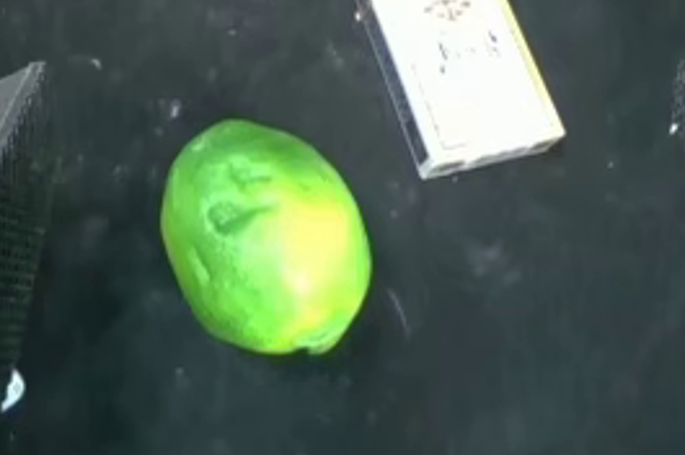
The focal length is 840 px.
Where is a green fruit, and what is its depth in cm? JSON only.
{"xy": [264, 239], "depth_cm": 25.5}
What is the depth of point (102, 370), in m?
0.284
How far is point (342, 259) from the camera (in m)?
0.263
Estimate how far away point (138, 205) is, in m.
0.310
